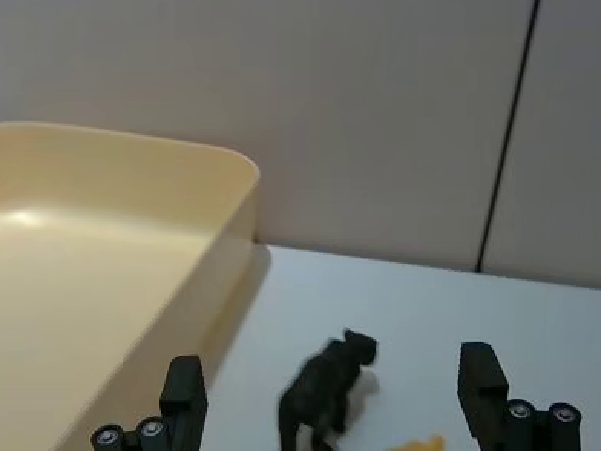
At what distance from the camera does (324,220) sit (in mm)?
483

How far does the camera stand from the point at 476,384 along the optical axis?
16.0cm

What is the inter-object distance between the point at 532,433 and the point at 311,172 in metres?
0.338

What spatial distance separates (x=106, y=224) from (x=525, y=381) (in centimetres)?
33.9

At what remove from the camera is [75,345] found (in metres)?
0.380

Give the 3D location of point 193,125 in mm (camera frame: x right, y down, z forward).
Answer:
(-81, -77, 467)

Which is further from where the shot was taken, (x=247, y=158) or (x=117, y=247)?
(x=117, y=247)

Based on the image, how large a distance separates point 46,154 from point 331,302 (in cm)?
26.0

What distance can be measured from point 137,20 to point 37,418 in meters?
0.273

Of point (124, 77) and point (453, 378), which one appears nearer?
point (453, 378)

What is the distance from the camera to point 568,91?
39.4cm

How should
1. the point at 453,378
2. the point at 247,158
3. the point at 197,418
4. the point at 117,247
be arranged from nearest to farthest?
the point at 197,418 → the point at 453,378 → the point at 247,158 → the point at 117,247

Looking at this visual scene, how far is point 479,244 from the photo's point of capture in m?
0.463

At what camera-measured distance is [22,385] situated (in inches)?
13.79

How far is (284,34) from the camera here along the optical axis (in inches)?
16.45

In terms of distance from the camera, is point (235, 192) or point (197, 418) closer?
point (197, 418)

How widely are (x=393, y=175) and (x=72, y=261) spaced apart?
0.249 m

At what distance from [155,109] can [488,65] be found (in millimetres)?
245

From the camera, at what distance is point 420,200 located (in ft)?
1.496

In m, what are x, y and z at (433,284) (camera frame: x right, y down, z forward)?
(0.101, 0.045, 0.454)

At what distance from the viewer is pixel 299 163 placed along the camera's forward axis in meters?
0.463

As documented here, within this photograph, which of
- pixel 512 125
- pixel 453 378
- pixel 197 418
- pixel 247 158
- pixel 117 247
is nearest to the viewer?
pixel 197 418

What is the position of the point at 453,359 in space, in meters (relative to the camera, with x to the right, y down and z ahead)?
(0.099, 0.087, 0.386)
